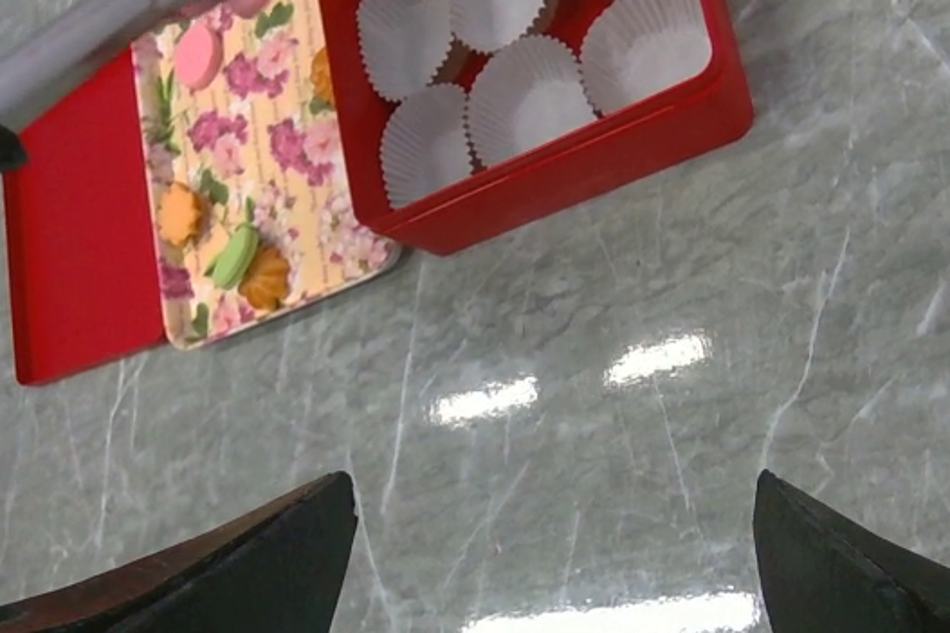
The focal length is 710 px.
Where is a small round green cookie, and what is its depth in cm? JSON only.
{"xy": [233, 260], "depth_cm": 45.6}
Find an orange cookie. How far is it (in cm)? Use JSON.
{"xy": [182, 211], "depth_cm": 49.5}
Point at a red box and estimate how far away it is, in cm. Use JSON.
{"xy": [698, 116], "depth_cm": 31.3}
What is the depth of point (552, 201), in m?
0.371
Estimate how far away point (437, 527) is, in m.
0.414
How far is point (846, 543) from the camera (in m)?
0.103
